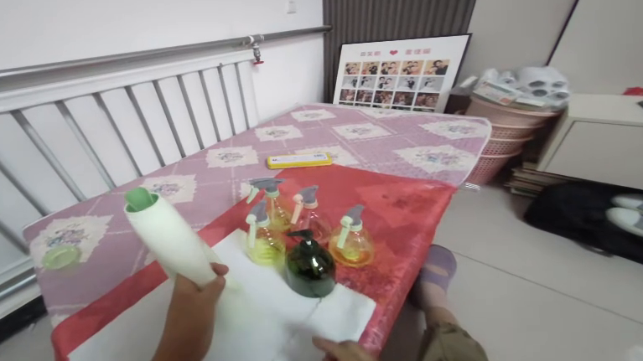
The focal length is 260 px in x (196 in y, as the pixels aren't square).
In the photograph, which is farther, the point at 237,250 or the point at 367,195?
the point at 367,195

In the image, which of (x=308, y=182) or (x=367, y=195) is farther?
(x=308, y=182)

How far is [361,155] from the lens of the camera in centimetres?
97.1

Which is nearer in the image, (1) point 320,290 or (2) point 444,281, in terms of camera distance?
(1) point 320,290

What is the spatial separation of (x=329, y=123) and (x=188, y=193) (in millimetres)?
772

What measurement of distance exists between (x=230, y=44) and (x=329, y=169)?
2.478 feet

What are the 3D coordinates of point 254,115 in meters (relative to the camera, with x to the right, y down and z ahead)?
(-0.315, -0.418, 1.228)

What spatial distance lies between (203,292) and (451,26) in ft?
5.357

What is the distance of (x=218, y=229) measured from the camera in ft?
2.152

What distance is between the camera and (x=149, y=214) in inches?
13.86

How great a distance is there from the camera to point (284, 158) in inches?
35.94

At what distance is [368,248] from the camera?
0.581m

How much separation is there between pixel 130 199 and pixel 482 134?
1172 mm

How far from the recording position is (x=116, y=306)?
18.73 inches

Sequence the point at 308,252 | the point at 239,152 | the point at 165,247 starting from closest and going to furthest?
the point at 165,247 → the point at 308,252 → the point at 239,152

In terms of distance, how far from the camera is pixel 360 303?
52.2 cm

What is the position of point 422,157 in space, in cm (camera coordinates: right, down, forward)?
(30.3, -10.3, 96.1)

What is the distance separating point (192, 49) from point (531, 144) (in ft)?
5.040

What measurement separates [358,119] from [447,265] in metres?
0.763

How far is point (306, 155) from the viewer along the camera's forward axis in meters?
0.933

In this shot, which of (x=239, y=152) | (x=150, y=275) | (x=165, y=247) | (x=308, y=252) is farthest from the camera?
(x=239, y=152)

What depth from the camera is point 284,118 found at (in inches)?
52.00

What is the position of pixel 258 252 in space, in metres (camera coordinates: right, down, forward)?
(-0.135, 0.200, 0.593)
